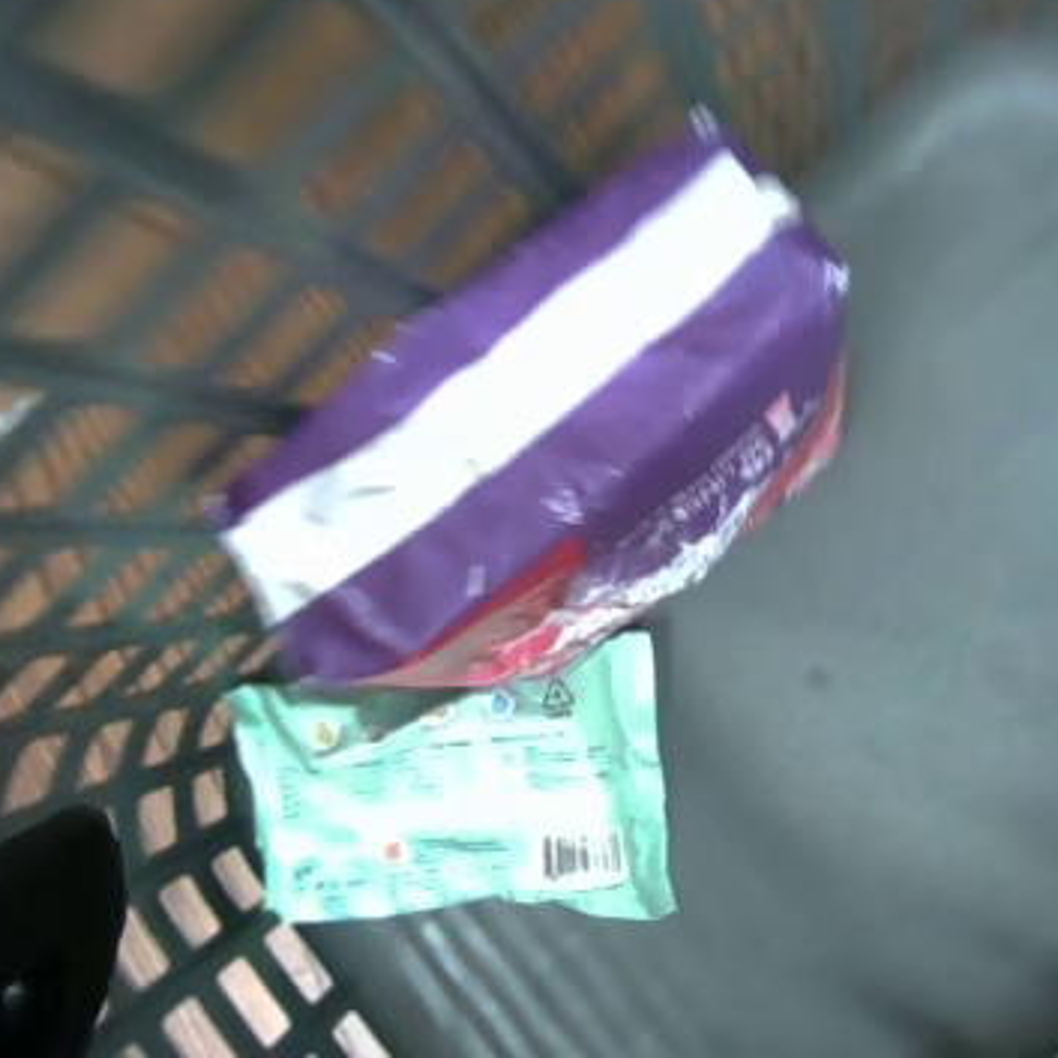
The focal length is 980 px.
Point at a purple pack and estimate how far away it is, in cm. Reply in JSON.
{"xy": [582, 424], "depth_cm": 18.1}
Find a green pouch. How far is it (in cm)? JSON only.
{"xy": [499, 801], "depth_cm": 29.1}
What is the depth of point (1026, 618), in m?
0.279
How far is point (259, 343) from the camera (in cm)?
17.2
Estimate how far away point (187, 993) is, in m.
0.267
